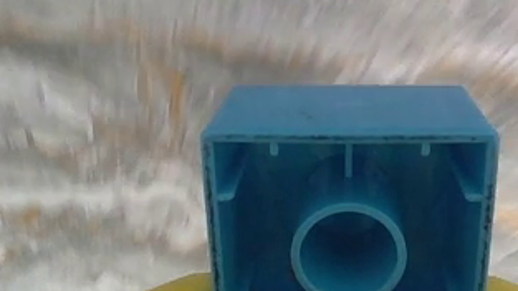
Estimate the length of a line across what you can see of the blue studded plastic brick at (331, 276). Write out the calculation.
Actual size: about 3.0 cm
Edges: (214, 276), (485, 276)
Size in pixels = 485 - 214 = 271 px
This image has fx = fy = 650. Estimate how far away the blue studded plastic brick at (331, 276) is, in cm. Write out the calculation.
Distance = focal length * actual size / size in pixels = 650 * 3.0 / 271 = 7.2 cm
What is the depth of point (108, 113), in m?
0.165
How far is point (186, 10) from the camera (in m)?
0.165
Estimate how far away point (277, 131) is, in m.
0.070
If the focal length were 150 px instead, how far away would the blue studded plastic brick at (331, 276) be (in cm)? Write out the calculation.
Distance = focal length * actual size / size in pixels = 150 * 3.0 / 271 = 1.7 cm
